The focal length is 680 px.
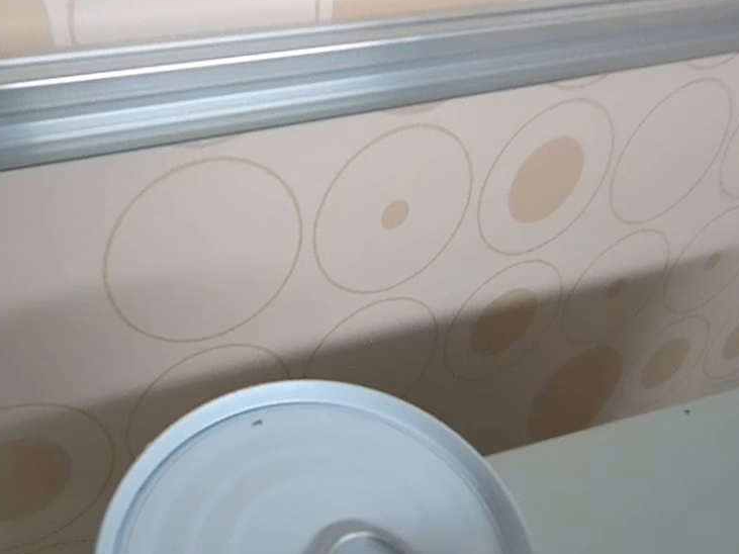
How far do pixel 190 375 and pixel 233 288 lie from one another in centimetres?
5.7

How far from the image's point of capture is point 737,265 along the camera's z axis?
24.65 inches

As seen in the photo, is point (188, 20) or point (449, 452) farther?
point (188, 20)

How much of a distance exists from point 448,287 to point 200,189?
0.192 m

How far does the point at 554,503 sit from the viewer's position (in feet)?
0.674

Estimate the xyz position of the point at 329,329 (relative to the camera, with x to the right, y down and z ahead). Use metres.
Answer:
(-0.026, 0.030, 0.409)

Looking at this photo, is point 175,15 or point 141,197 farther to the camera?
point 141,197

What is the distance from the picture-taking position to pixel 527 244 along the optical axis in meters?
0.463

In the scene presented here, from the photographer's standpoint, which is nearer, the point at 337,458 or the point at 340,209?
the point at 337,458

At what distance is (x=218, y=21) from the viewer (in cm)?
27.2

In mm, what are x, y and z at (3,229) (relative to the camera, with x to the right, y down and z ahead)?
(-155, -18, 275)

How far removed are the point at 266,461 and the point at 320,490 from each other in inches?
0.46

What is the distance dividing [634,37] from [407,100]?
0.454 ft

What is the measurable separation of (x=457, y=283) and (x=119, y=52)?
0.870ft

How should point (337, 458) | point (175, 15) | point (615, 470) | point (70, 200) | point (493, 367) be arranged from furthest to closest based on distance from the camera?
point (493, 367)
point (70, 200)
point (175, 15)
point (615, 470)
point (337, 458)

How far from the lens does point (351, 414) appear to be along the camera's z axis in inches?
5.45

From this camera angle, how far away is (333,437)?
0.133 m

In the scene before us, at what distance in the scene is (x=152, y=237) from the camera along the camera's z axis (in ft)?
1.029

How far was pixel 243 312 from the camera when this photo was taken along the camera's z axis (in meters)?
0.368

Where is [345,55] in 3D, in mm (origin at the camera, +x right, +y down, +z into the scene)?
(-11, -84, 274)

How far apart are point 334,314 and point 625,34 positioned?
21.0 centimetres

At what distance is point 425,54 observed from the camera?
0.292 meters

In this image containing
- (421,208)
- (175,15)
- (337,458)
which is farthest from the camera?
(421,208)
